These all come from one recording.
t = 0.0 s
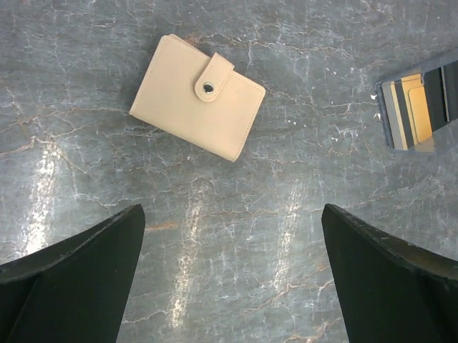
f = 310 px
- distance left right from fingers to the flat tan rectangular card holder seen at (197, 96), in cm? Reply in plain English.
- Roughly 3 cm to the left for the flat tan rectangular card holder seen at (197, 96).
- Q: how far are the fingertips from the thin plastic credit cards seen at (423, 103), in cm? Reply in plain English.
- Looks like 35 cm.
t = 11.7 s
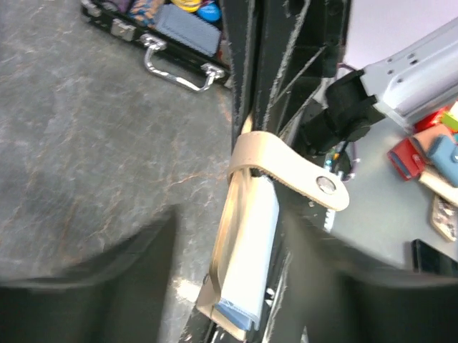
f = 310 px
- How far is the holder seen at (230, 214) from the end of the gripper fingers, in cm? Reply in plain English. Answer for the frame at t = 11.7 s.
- Around 3 cm, I'd say.
